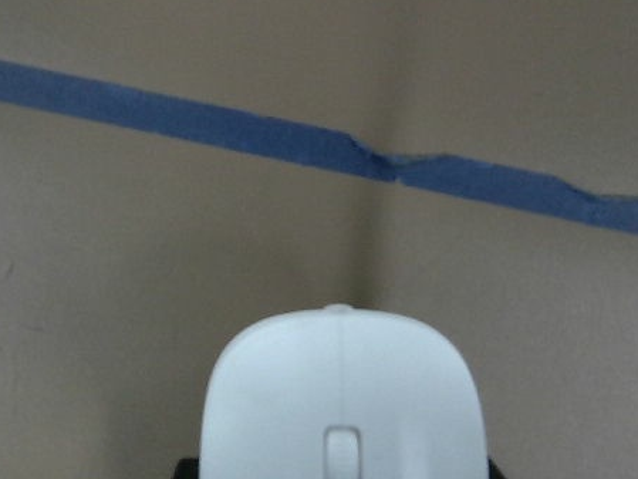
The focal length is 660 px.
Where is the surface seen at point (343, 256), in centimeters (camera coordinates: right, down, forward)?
(0.6, 0.4, 17.2)

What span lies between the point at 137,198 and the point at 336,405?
0.076 metres

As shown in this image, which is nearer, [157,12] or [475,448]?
[475,448]

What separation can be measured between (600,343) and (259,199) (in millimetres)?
97

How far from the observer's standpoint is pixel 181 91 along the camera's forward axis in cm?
16.5

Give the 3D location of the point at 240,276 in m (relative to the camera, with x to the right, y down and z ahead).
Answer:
(-0.020, 0.010, 0.172)

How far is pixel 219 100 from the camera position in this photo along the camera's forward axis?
16.6cm

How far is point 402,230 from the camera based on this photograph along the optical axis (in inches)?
6.76

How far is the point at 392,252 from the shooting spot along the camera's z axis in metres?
0.172

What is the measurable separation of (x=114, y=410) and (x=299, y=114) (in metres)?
0.093

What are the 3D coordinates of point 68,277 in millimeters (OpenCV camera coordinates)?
(-66, 10, 170)

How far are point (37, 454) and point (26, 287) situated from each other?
4.6 cm

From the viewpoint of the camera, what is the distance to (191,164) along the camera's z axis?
16.7cm

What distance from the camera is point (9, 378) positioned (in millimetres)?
173

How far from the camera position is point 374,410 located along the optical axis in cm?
13.2

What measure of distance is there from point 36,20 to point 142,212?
0.054 m

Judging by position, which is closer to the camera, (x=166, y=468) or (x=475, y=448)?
(x=475, y=448)

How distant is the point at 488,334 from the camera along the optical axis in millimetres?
176

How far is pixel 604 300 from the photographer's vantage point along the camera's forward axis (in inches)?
6.94

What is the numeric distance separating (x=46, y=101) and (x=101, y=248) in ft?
0.129
